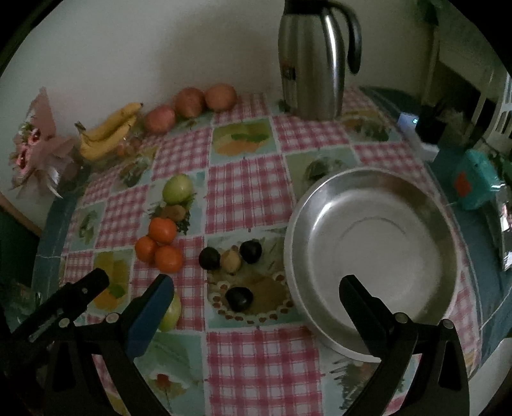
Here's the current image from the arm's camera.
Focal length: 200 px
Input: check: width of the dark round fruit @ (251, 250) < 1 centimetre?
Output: nope
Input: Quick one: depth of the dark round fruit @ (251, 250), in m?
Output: Maybe 0.21 metres.
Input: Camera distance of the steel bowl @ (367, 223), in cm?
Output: 22 centimetres or so.
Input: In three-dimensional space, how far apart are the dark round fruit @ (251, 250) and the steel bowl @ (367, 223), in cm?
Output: Estimated: 15 centimetres.
